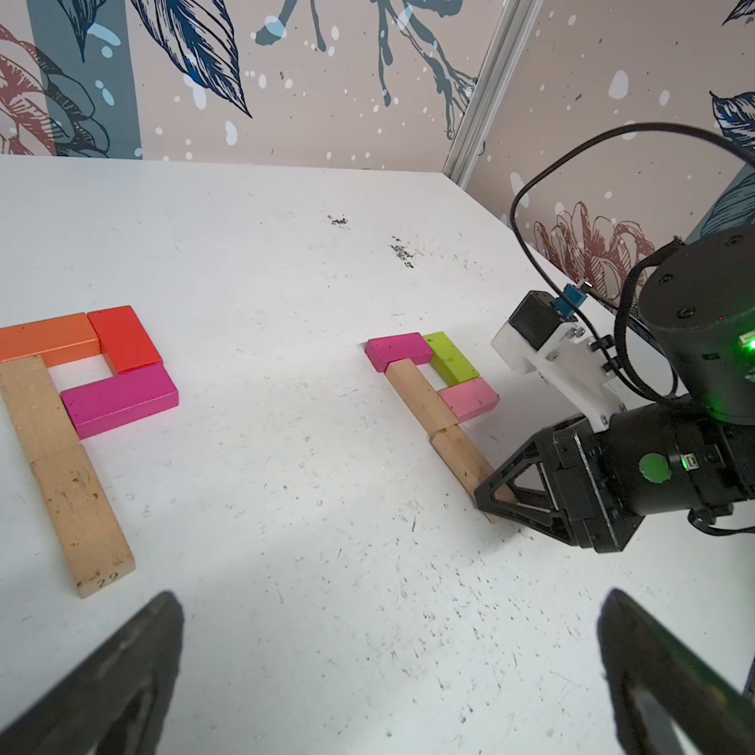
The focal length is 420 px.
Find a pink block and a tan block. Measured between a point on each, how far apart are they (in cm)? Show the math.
Pink block: pixel (136, 394), depth ≈ 27.7 cm
Tan block: pixel (98, 554), depth ≈ 21.1 cm
Gap in the image plane ≈ 7.4 cm
Depth gap = 27.7 - 21.1 = 6.6 cm
Total distance = √(gap in the image plane² + depth gap²) = √(7.4² + 6.6²) = 9.9 cm
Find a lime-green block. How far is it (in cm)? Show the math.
Location: (450, 363)
Edges: (426, 336), (466, 381)
Size in pixels = √((466 - 426)² + (381 - 336)²) = 60 px
True size ≈ 5.9 cm
Distance from the camera = focal length · true size / size in pixels = 420 · 5.9 / 60 = 41.3 cm
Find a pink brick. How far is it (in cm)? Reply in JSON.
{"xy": [387, 350], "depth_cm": 39.0}
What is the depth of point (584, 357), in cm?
29.3
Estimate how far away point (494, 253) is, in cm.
65.0
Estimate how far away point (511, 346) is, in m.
0.293
